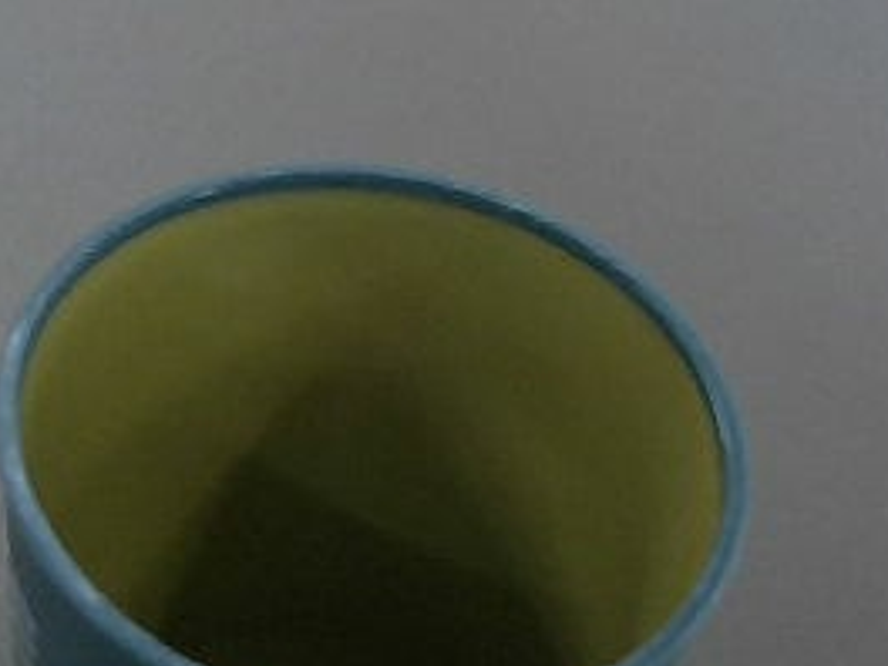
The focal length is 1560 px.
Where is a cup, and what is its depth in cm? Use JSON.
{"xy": [371, 469], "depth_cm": 23.0}
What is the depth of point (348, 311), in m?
0.211
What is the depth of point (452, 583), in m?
0.236
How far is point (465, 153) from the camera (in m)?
0.372
